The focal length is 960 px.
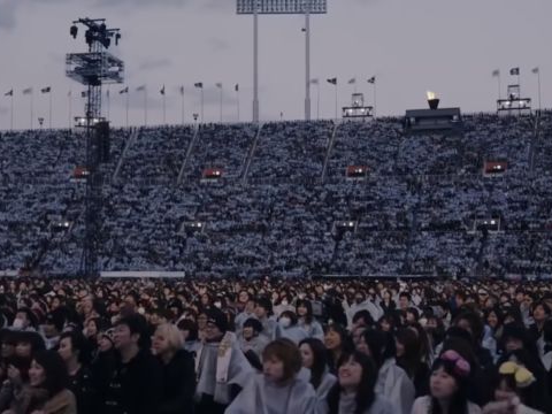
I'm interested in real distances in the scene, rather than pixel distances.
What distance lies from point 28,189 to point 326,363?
57055 mm

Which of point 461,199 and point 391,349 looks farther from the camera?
point 461,199

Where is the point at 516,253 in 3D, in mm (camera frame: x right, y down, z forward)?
(12293, 2377, 49136)

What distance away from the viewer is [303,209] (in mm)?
57328

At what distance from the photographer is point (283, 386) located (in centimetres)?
660

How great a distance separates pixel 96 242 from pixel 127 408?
41538mm

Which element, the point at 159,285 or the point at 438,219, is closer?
the point at 159,285

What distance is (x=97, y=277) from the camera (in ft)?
150

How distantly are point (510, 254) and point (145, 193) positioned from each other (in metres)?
23.8

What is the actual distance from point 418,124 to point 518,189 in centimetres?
1105

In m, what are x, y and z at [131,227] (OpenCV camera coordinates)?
(-8.67, 1.21, 57.65)

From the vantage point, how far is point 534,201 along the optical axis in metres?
53.9

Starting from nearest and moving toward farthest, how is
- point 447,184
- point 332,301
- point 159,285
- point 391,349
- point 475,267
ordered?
point 391,349 < point 332,301 < point 159,285 < point 475,267 < point 447,184

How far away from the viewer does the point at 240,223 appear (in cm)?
5633

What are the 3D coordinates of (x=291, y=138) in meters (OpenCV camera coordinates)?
(1.06, -4.70, 65.95)

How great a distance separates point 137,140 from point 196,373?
199 feet

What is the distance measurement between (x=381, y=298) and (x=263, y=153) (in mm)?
42493

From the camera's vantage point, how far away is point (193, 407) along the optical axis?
8049 millimetres

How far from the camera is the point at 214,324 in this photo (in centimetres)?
958

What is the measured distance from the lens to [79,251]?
5435cm

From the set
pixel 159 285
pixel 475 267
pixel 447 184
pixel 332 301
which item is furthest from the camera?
pixel 447 184

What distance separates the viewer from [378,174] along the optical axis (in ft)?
198
